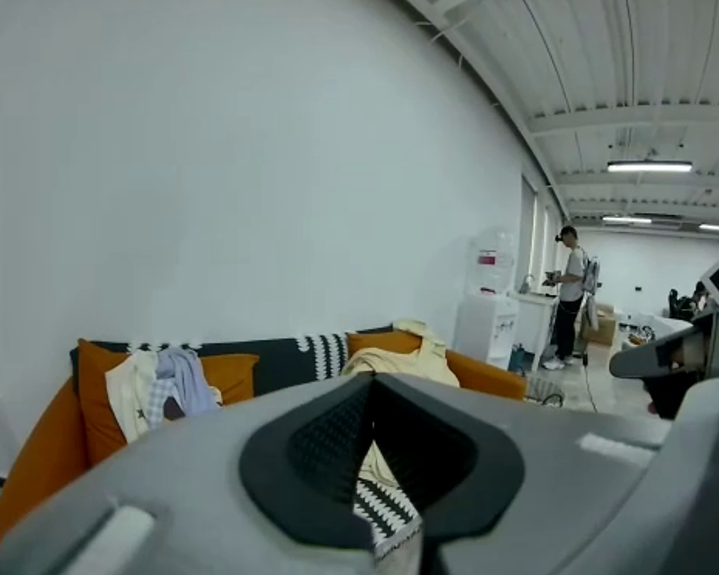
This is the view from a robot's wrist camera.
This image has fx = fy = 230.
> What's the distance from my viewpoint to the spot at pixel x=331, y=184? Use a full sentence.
From where the picture was taken, the spot at pixel x=331, y=184 is about 93.0cm away.
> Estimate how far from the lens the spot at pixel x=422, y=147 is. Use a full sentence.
From the lens, the spot at pixel x=422, y=147 is about 120.8cm away.
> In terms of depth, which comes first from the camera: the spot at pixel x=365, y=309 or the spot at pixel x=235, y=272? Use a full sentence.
When the spot at pixel x=365, y=309 and the spot at pixel x=235, y=272 are compared by distance to the camera, the closer is the spot at pixel x=235, y=272.
